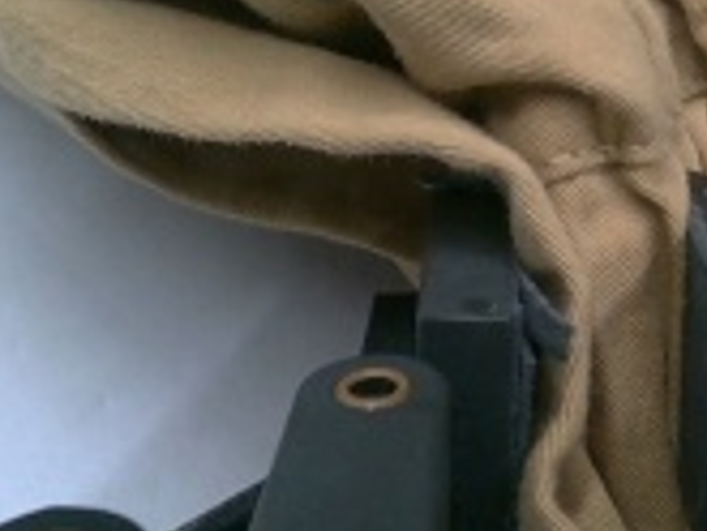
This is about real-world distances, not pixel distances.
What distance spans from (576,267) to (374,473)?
3.6 centimetres

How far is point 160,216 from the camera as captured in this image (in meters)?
0.151

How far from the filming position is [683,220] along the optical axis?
95 millimetres

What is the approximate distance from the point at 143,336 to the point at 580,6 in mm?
77

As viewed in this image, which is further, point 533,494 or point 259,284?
point 259,284

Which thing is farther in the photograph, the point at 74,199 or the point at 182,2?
the point at 74,199

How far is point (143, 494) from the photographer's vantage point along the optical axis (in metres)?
0.124

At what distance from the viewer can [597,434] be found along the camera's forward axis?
9.5 cm

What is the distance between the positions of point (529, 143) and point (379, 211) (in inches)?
0.86

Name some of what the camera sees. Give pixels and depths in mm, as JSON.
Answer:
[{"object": "cuffed hem", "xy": [606, 344], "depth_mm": 95}]

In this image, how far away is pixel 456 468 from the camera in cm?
8.3

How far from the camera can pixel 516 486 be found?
0.283ft

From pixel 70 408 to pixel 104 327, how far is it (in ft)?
0.043

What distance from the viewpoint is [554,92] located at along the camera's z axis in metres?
0.096

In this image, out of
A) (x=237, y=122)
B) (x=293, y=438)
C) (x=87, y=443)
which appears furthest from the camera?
(x=87, y=443)

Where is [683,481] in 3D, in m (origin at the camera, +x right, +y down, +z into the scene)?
(0.034, 0.022, 0.092)

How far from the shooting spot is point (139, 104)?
9.4 cm

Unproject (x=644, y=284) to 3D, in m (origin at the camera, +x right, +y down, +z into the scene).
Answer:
(0.031, 0.002, 0.095)
